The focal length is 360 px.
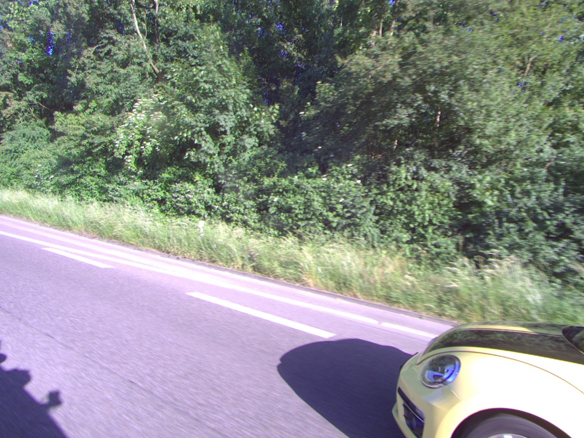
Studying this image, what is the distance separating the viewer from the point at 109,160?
1945 centimetres

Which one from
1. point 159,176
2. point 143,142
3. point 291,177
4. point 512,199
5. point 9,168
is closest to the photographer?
point 512,199

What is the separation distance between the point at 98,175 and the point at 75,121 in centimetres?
354

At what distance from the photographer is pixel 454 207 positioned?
1180 cm

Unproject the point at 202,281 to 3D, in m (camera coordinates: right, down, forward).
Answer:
(-2.05, 1.38, 8.36)

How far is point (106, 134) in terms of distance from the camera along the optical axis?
19.2 metres

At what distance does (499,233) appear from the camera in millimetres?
9241

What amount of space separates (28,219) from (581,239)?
72.1 feet

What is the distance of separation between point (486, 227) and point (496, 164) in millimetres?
2538

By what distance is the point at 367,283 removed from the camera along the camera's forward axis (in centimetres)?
841

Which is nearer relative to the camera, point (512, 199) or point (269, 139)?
point (512, 199)

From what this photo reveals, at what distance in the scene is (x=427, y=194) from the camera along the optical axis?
10.4 m

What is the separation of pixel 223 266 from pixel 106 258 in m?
3.04

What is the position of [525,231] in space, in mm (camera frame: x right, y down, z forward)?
(6035, 305, 8932)

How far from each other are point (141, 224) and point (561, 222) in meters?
12.9

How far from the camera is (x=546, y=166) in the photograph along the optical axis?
11224 millimetres

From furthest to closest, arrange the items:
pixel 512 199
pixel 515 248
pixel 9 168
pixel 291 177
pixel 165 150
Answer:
pixel 9 168 > pixel 165 150 > pixel 291 177 > pixel 512 199 > pixel 515 248

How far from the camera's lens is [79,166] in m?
21.2

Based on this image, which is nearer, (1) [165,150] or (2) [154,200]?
(1) [165,150]

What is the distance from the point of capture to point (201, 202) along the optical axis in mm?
15201

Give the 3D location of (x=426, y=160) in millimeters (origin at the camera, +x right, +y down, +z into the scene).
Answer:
(4390, -1851, 11566)

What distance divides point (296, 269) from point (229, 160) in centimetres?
717

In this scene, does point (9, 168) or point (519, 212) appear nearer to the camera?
point (519, 212)
